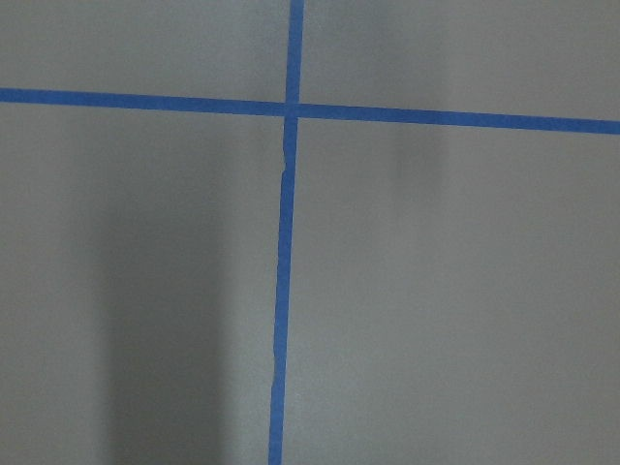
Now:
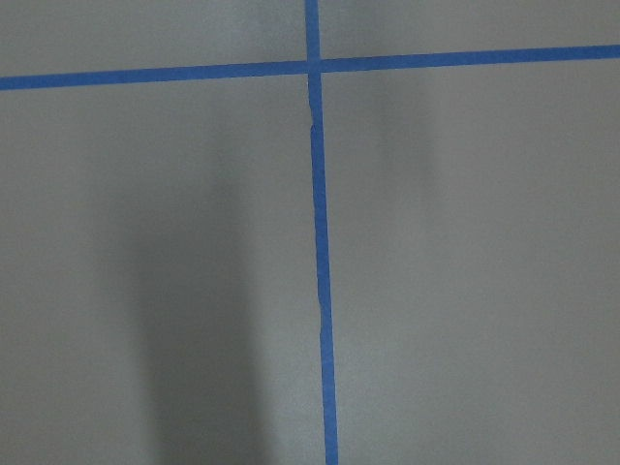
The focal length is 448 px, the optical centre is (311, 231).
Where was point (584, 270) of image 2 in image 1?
[543, 341]
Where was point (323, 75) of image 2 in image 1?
[300, 119]
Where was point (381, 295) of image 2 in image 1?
[338, 348]
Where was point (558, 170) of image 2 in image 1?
[527, 239]
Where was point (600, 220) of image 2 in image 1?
[563, 292]
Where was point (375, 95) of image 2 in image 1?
[351, 145]
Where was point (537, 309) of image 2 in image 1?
[493, 375]
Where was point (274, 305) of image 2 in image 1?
[229, 349]
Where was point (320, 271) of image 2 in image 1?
[279, 319]
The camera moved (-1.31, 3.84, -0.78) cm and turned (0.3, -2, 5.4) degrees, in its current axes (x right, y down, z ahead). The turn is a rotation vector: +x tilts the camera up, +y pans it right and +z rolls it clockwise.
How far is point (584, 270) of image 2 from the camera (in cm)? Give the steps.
Same point in image 1: (543, 341)
Lens distortion: small
Without the rotation = (543, 341) rotated by (-0.3, 2, -5.4) degrees = (573, 322)
Disparity in y = 322 - 270 = 52 px
Pixels from centre = 322 - 231 = 91 px
Depth = (focal length × move down - pixels from centre × move ahead) / disparity = (448 × 3.84 - 91 × (-0.78)) / 52 = (1720.32 - (-70.98)) / 52 = 1791.3 / 52 = 34.4 cm
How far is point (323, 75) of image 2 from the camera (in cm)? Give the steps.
Same point in image 1: (300, 119)
Lens distortion: small
Without the rotation = (300, 119) rotated by (-0.3, 2, -5.4) degrees = (305, 122)
Disparity in y = 122 - 75 = 47 px
Pixels from centre = 122 - 231 = -109 px
Depth = (focal length × move down - pixels from centre × move ahead) / disparity = (448 × 3.84 - (-109) × (-0.78)) / 47 = (1720.32 - 85.02) / 47 = 1635.3 / 47 = 34.8 cm
